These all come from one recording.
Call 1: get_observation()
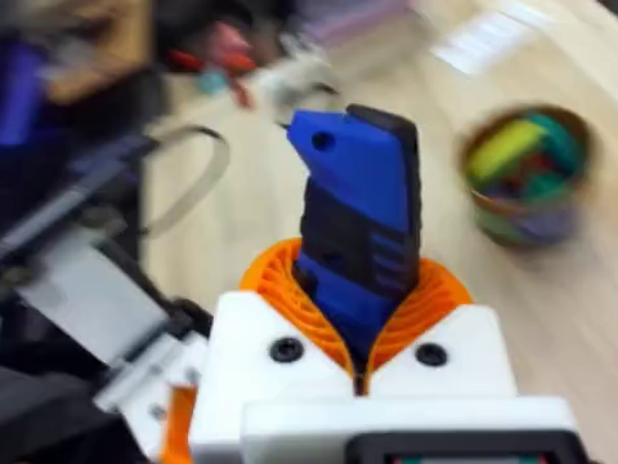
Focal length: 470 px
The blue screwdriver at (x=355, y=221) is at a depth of 6 in.
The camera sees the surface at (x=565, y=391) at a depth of 17 in.
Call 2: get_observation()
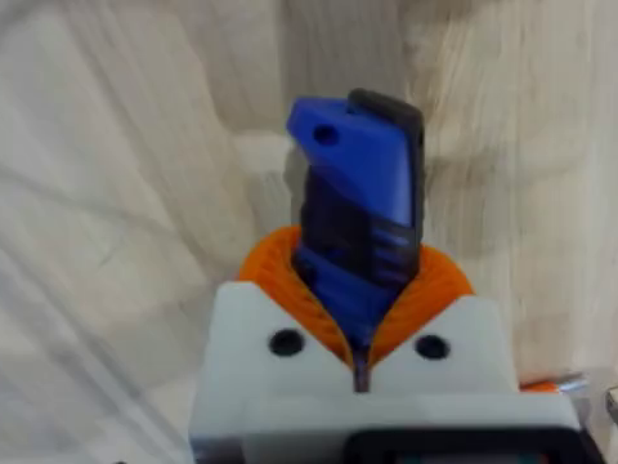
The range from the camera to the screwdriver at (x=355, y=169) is 6 in.
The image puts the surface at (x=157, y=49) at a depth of 8 in.
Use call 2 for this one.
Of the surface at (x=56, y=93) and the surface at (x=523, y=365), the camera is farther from the surface at (x=523, y=365).
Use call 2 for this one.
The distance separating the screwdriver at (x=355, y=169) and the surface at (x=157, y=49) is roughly 5 in.
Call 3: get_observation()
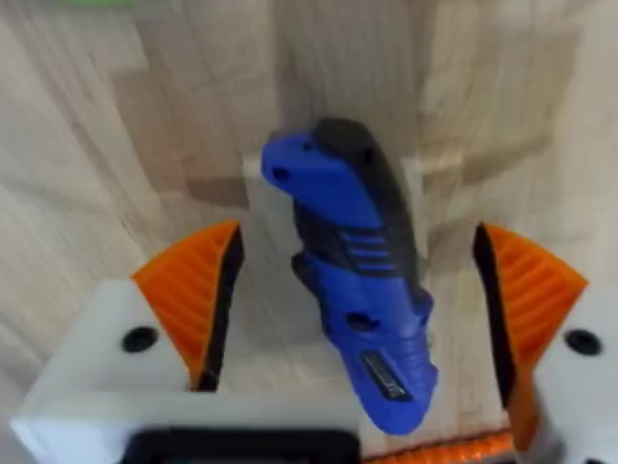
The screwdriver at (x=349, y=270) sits 8 in from the camera.
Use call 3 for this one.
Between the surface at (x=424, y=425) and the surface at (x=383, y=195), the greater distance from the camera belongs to the surface at (x=424, y=425).
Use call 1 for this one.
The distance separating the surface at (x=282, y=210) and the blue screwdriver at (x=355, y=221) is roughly 20 in.
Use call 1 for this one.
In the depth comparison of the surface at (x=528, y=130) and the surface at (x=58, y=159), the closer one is the surface at (x=528, y=130).
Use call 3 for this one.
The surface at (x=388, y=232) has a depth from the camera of 8 in.
